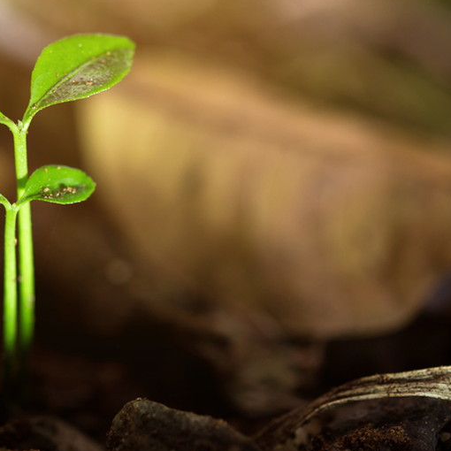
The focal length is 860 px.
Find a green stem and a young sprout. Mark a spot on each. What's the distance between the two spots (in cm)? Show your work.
Green stem: at (24, 248), depth: about 10.8 cm
Young sprout: at (47, 182), depth: about 10.4 cm
Difference in the image plane: about 0.9 cm
Depth difference = 10.8 - 10.4 = 0.4 cm
Total distance = sqrt(difference in the image plane^2 + depth difference^2) = sqrt(0.9^2 + 0.4^2) = 1.0 cm
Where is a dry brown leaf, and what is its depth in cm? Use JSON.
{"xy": [297, 202], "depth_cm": 16.5}
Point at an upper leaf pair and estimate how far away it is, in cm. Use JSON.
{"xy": [47, 87], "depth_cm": 10.8}
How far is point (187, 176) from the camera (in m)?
0.173
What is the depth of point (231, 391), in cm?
14.0
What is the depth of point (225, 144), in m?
0.173
